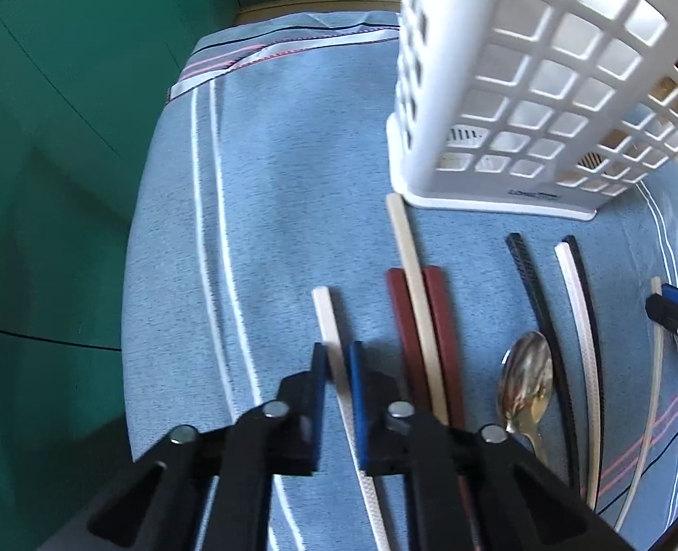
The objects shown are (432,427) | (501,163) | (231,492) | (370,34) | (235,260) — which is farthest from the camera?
(370,34)

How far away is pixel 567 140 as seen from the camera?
3.21 inches

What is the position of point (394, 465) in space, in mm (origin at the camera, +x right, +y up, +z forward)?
(15, -50, 67)

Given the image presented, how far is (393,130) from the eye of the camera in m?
0.153

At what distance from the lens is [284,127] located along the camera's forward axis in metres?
0.159

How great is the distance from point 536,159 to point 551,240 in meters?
0.064

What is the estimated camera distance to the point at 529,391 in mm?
107

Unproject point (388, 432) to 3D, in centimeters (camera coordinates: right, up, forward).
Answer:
(1.4, -4.4, 7.6)

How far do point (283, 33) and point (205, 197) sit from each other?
16.3cm

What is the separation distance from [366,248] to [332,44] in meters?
0.162

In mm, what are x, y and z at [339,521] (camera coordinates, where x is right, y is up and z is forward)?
(1, -118, 109)

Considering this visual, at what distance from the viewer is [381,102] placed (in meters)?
0.161

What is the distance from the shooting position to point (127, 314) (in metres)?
0.138

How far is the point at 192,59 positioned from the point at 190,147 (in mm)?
117

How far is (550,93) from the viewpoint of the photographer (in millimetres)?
63

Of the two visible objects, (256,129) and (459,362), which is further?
(256,129)

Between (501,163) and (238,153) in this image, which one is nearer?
(501,163)

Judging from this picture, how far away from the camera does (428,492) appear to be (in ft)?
0.164

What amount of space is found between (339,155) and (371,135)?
2.3 cm

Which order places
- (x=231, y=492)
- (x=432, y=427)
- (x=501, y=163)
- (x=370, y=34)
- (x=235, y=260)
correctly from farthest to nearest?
(x=370, y=34) → (x=235, y=260) → (x=501, y=163) → (x=432, y=427) → (x=231, y=492)

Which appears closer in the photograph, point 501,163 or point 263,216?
point 501,163

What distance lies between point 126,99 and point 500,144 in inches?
27.70

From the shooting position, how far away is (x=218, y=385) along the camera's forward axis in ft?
0.421
